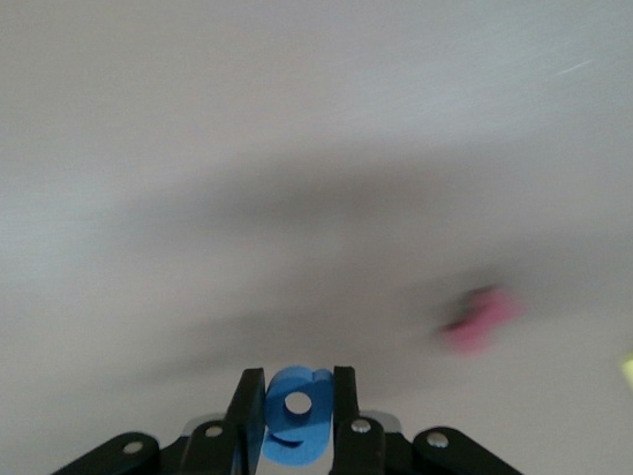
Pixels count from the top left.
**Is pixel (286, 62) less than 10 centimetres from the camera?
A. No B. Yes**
A.

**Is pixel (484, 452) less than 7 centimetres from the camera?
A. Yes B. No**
B.

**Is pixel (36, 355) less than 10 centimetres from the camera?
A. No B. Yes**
A.

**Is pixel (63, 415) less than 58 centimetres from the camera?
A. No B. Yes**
B.

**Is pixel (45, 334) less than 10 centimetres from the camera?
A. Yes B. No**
B.

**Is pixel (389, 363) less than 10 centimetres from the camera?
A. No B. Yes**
A.

